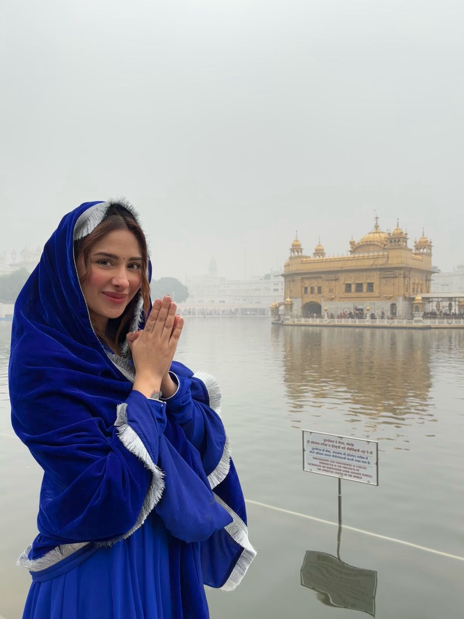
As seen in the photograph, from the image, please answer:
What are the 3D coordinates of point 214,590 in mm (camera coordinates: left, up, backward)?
(85, -1333, -2426)

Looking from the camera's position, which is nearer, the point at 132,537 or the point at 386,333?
the point at 132,537

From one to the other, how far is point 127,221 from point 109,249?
7cm

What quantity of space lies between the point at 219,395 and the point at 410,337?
22.3 metres

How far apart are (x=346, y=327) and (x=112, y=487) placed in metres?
31.1

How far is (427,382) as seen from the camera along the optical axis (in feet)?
31.3

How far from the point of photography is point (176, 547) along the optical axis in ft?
3.36

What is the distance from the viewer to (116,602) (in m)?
0.90

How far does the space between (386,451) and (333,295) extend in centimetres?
3355

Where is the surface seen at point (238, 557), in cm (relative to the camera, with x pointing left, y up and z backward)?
(-2, -61, -125)

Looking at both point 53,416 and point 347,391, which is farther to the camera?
point 347,391

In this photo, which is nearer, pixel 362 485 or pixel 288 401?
pixel 362 485

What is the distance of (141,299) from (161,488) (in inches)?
15.9

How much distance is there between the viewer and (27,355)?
2.94 feet

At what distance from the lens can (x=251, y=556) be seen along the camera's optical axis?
1246 millimetres

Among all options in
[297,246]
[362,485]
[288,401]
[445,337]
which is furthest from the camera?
[297,246]

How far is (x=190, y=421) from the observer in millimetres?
1068

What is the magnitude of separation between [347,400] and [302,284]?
1284 inches

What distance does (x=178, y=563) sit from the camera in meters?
1.02

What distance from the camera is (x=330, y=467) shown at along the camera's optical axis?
10.2 feet

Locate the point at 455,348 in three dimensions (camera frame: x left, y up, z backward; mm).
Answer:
(-7389, -1286, -16891)

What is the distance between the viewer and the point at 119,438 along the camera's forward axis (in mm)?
880

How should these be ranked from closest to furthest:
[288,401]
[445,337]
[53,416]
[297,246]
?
[53,416]
[288,401]
[445,337]
[297,246]
